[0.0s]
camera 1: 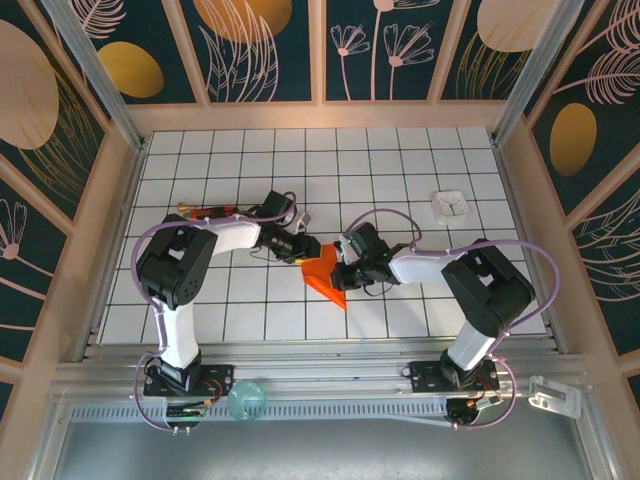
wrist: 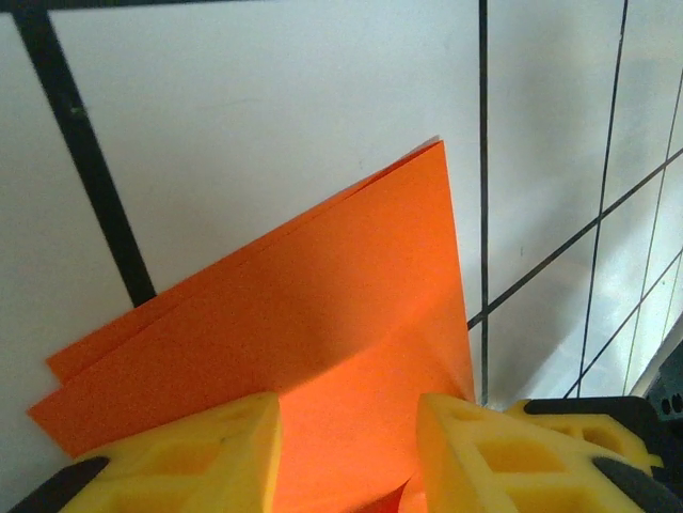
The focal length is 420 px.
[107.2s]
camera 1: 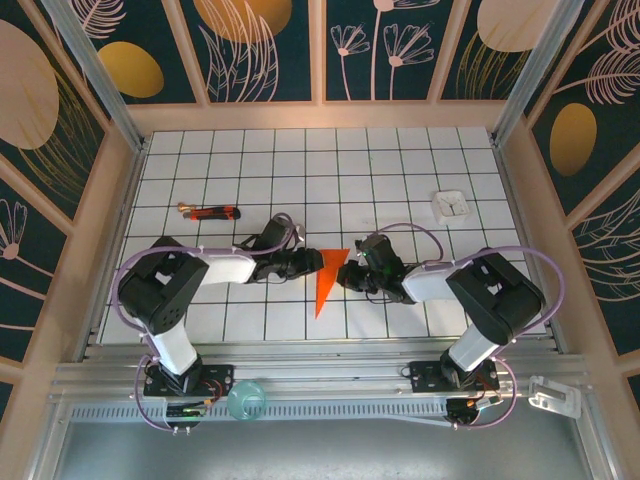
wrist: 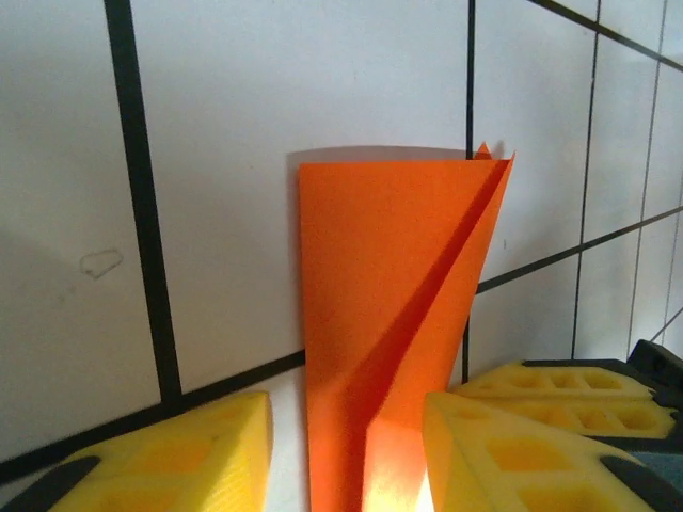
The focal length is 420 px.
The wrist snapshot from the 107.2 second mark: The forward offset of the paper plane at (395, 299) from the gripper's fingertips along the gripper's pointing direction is 1 inch.
